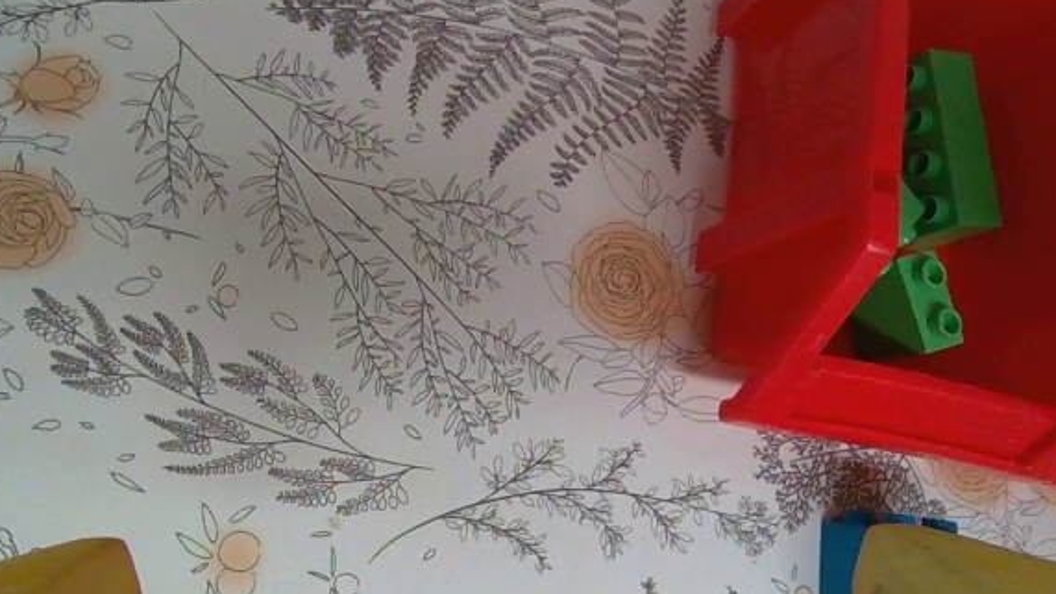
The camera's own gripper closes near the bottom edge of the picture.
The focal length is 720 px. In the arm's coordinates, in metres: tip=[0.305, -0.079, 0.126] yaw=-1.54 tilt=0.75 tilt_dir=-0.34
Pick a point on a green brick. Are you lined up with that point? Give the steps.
Green brick: pixel (945, 147)
Spot straight below the gripper: (364, 522)
Error right in the image ≈ 0.186 m
Error up in the image ≈ 0.116 m
Image right, in the arm's axes = (cos(yaw), sin(yaw)) = (cos(-1.54), sin(-1.54)) = (0.031, -1.000)
Image up, in the arm's axes = (-sin(yaw), cos(yaw)) = (1.000, 0.031)
Move = error right · image right + error up · image up = 0.186 · (0.031, -1.000) + 0.116 · (1.000, 0.031) = (0.122, -0.182) m
New position = tip + move = (0.305, -0.079) + (0.122, -0.182) = (0.427, -0.261) m
Length of the move = √(0.122² + (-0.182)²) = 0.219 m
Lined up (within 0.02 m)? 0.219 ≥ 0.02, so no
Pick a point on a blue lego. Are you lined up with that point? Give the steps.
Blue lego: pixel (842, 533)
Spot straight below the gripper: (364, 522)
Error right in the image ≈ 0.151 m
Error up in the image ≈ -0.009 m
Image right, in the arm's axes = (cos(yaw), sin(yaw)) = (cos(-1.54), sin(-1.54)) = (0.031, -1.000)
Image up, in the arm's axes = (-sin(yaw), cos(yaw)) = (1.000, 0.031)
Move = error right · image right + error up · image up = 0.151 · (0.031, -1.000) + (-0.009) · (1.000, 0.031) = (-0.004, -0.151) m
New position = tip + move = (0.305, -0.079) + (-0.004, -0.151) = (0.301, -0.230) m
Length of the move = √((-0.004)² + (-0.151)²) = 0.151 m
Lined up (within 0.02 m)? 0.151 ≥ 0.02, so no
